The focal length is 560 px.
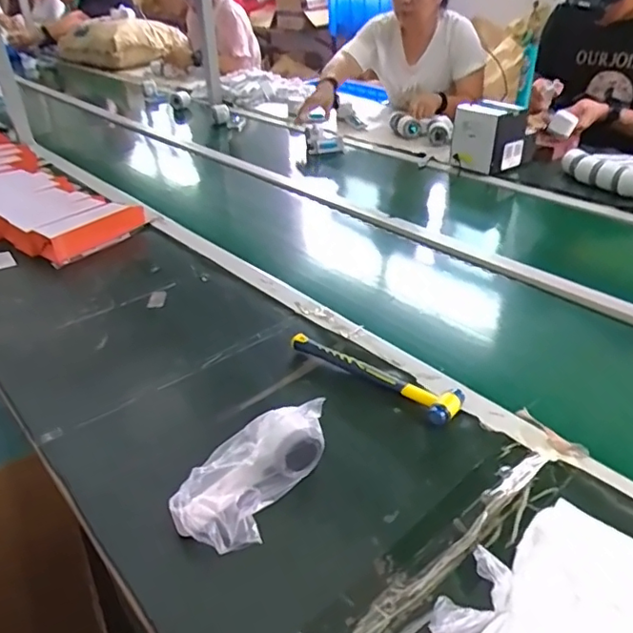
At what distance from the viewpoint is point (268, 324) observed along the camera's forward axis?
850 millimetres

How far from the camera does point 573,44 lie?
1536 mm

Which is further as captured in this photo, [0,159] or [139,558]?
[0,159]

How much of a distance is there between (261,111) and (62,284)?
142.7cm

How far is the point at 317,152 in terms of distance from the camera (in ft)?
5.129

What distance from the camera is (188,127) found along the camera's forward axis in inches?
89.86

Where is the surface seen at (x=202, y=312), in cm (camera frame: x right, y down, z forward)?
(-18.2, -0.7, 89.0)

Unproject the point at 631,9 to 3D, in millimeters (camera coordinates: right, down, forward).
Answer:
(784, -765, 1388)

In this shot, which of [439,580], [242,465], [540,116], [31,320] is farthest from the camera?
[540,116]

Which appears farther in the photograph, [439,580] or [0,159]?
[0,159]

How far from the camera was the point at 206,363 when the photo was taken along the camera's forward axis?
771 millimetres

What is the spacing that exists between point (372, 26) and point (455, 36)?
271 mm

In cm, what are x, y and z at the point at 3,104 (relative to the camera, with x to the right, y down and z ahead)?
(-120.2, -81.4, 214.3)

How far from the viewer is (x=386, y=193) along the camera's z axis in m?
1.995

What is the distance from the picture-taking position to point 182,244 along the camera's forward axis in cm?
110.8

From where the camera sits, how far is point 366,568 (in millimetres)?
509

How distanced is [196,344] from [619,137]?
135.5 cm

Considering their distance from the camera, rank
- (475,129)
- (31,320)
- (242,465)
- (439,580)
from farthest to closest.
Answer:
1. (475,129)
2. (31,320)
3. (242,465)
4. (439,580)

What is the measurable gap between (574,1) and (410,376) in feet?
3.517

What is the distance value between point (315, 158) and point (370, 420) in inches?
44.54

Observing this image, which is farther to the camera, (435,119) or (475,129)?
(435,119)

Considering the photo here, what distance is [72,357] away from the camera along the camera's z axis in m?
0.783

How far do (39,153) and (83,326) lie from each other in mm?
1011
